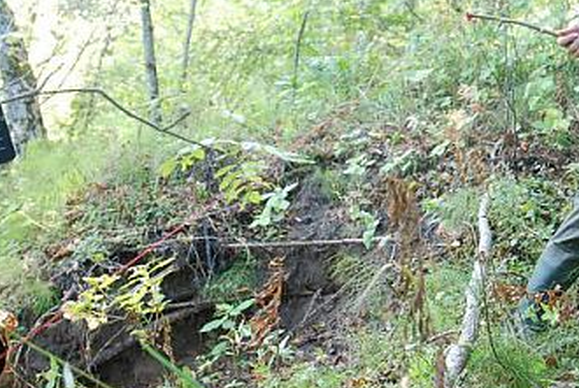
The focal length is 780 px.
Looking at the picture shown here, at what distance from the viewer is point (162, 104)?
6.96 metres

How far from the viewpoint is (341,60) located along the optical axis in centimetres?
695

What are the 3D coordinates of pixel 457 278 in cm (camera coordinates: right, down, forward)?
(86, 43, 402)

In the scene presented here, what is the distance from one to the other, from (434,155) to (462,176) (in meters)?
0.62

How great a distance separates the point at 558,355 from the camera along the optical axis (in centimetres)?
333

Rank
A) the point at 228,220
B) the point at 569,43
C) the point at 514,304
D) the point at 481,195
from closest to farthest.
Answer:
the point at 569,43 → the point at 514,304 → the point at 481,195 → the point at 228,220

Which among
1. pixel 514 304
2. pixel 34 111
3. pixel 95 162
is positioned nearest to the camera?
pixel 514 304

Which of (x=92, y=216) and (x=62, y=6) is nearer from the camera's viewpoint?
(x=92, y=216)

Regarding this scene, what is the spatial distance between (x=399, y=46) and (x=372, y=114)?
1.12 m

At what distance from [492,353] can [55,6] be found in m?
6.43

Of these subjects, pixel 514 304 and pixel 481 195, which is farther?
pixel 481 195

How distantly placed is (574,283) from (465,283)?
552 mm

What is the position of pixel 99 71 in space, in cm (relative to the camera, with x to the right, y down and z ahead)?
(-212, -138, 890)

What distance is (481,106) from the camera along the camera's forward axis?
5.13 m

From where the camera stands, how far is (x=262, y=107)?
691cm

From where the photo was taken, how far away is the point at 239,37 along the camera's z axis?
25.7 ft

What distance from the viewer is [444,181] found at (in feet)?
16.7

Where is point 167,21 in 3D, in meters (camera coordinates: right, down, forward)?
(-1.37, -1.95, 8.88)

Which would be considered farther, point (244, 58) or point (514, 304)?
point (244, 58)

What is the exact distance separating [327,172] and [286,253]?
0.67 m

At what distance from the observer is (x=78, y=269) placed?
579 cm

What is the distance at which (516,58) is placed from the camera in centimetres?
553

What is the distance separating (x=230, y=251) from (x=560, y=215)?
238cm
